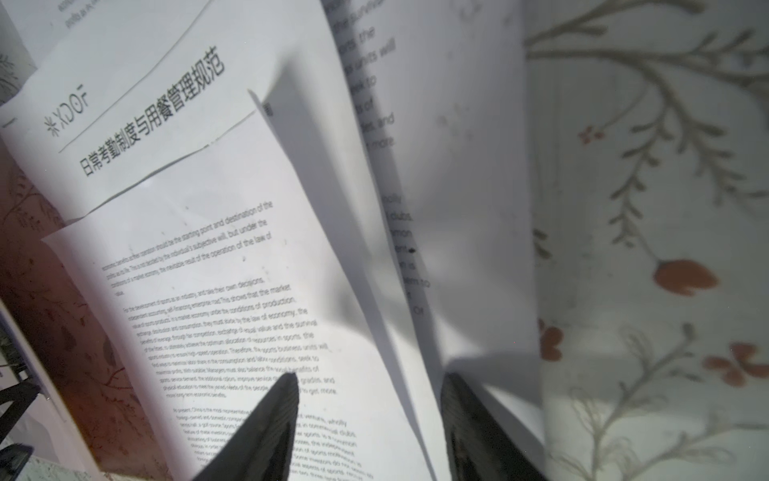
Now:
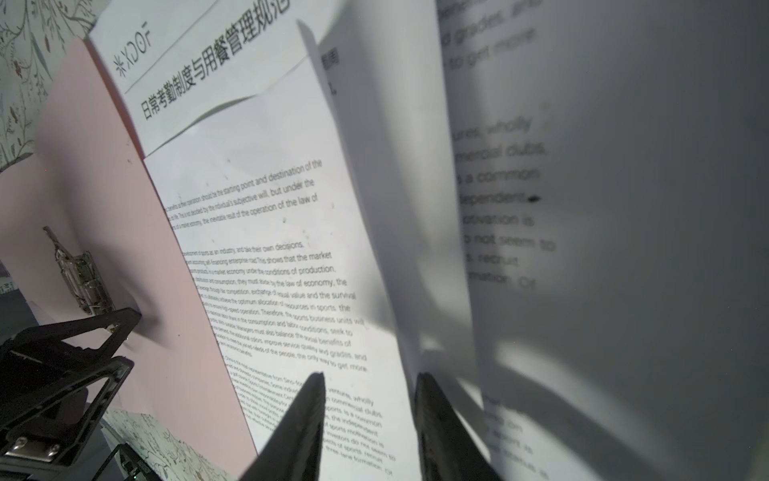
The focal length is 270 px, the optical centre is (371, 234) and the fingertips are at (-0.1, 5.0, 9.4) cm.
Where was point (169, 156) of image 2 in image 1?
[117, 210]
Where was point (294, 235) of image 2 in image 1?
[254, 271]
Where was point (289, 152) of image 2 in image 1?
[243, 195]
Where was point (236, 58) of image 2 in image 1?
[179, 114]
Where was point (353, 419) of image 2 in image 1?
[331, 442]
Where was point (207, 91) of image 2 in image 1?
[153, 145]
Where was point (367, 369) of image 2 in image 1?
[336, 392]
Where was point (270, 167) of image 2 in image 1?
[226, 211]
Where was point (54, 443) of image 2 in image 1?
out of view
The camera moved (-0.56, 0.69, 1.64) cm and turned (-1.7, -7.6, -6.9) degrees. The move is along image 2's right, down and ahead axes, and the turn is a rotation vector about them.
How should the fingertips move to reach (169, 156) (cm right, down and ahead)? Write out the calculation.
Match in image 1: (117, 210)
Lens distortion: small, but non-square pixels can throw off triangulation
Estimated depth ~ 14.4 cm
Right of the camera ~ -10.8 cm
Down from the camera ~ -3.9 cm
From the fingertips = (right, down, depth) - fingertips = (-10.8, -3.9, 14.4) - (-0.1, 5.0, 9.4) = (-10.7, -8.9, 5.0) cm
Would closing now pinch that exact spot? no
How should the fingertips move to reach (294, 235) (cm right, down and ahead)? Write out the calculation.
Match in image 1: (254, 271)
Lens distortion: small, but non-square pixels can throw off triangulation
Estimated depth ~ 11.3 cm
Right of the camera = (x - centre x) * depth / focal length = (294 - 371) * 11.3 / 270 = -3.2 cm
Down from the camera = (y - centre y) * depth / focal length = (235 - 234) * 11.3 / 270 = 0.0 cm
From the fingertips = (right, down, depth) - fingertips = (-3.2, 0.0, 11.3) - (-0.1, 5.0, 9.4) = (-3.1, -5.0, 1.9) cm
Would closing now pinch that exact spot? no
